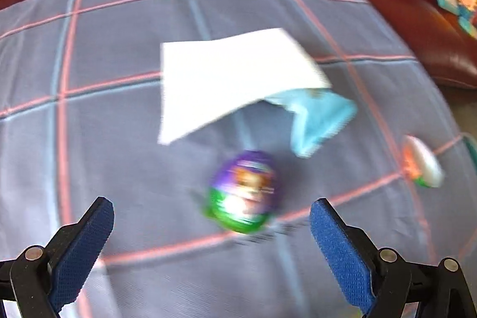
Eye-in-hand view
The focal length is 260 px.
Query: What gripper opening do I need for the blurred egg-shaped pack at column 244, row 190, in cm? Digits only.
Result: 5.0
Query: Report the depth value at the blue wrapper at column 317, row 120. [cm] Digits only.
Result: 19.5
